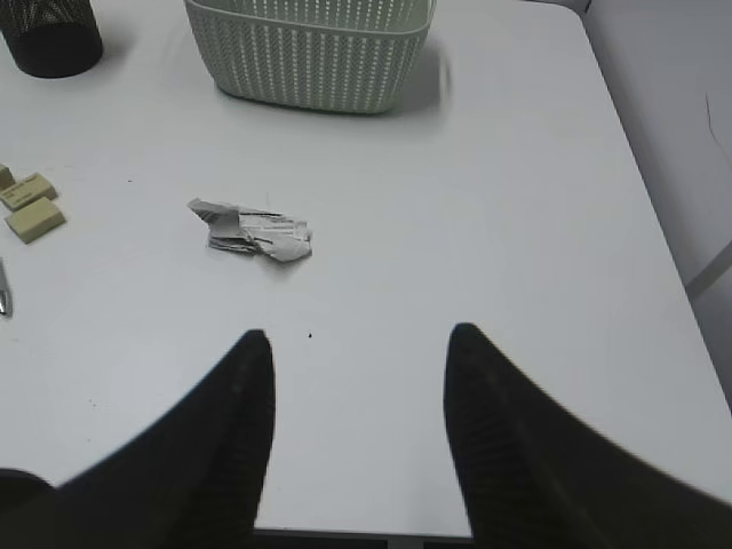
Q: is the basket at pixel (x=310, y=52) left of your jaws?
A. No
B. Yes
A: B. Yes
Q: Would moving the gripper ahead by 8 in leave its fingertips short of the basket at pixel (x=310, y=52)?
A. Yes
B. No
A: A. Yes
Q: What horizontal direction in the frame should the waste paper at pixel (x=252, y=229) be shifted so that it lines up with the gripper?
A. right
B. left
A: A. right
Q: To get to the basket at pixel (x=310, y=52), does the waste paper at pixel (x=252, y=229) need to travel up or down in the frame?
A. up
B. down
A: A. up
